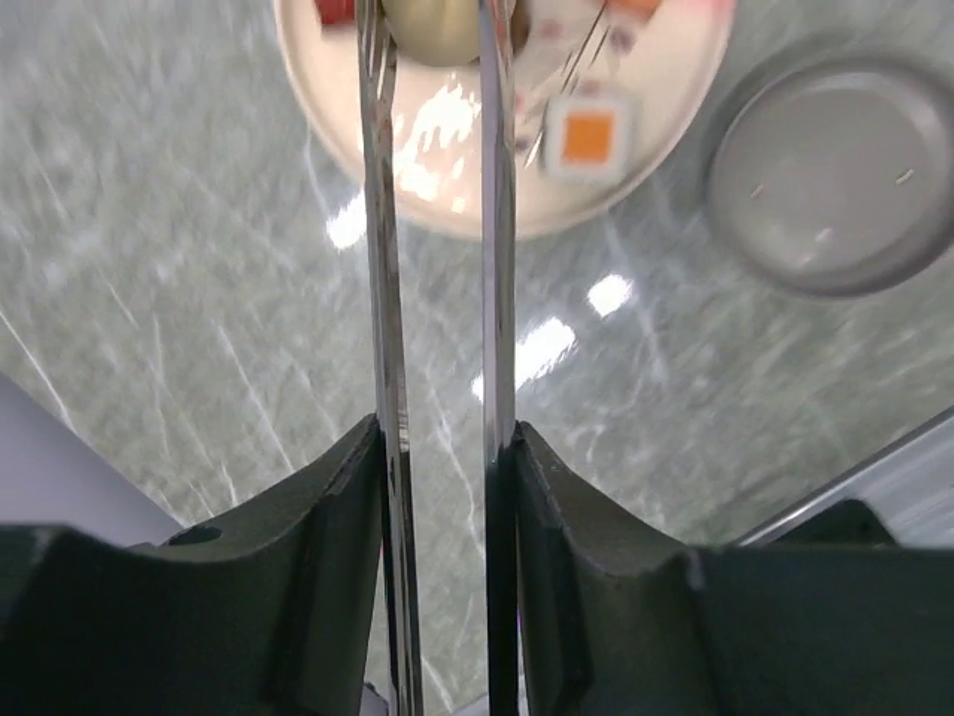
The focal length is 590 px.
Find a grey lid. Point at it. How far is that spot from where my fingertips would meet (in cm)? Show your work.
Where the fingertips would meet: pixel (451, 431), depth: about 14.9 cm
Grey lid: pixel (832, 167), depth: about 28.3 cm
Ahead = object depth - fingertip depth = 28.3 - 14.9 = 13.4 cm
Right of the fingertips: about 18.1 cm
Down from the fingertips: about -11.3 cm
Total distance = sqrt(ahead^2 + right^2 + down^2) = sqrt(13.4^2 + 18.1^2 + (-11.3)^2) = 25.2 cm
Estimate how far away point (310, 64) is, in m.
0.282
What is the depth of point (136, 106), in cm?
30.6
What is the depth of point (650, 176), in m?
0.300
